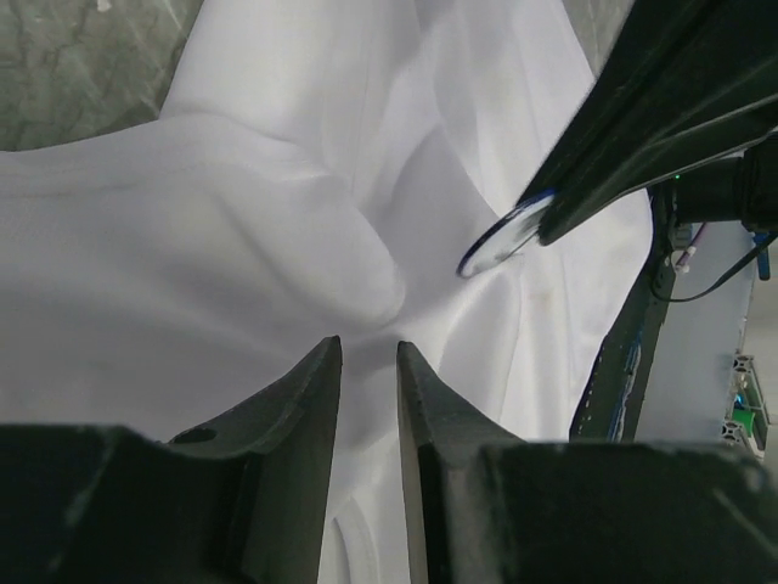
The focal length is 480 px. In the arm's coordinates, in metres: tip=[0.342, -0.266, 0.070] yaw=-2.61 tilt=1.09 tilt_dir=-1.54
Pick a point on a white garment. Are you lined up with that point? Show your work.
White garment: at (338, 142)
Where the gripper would land if it went straight down: (289, 340)
Error right in the picture ≈ 0.025 m
Error up in the picture ≈ 0.084 m
Picture right, in the arm's axes = (cos(yaw), sin(yaw)) = (cos(-2.61), sin(-2.61)) = (-0.862, -0.507)
Picture up, in the arm's axes = (-sin(yaw), cos(yaw)) = (0.507, -0.862)
Move = error right · picture right + error up · picture up = 0.025 · (-0.862, -0.507) + 0.084 · (0.507, -0.862) = (0.021, -0.085) m
New position = tip + move = (0.342, -0.266) + (0.021, -0.085) = (0.363, -0.351) m
Length of the move = √(0.021² + (-0.085)²) = 0.088 m
Lined up (within 0.02 m)? 0.088 ≥ 0.02, so no
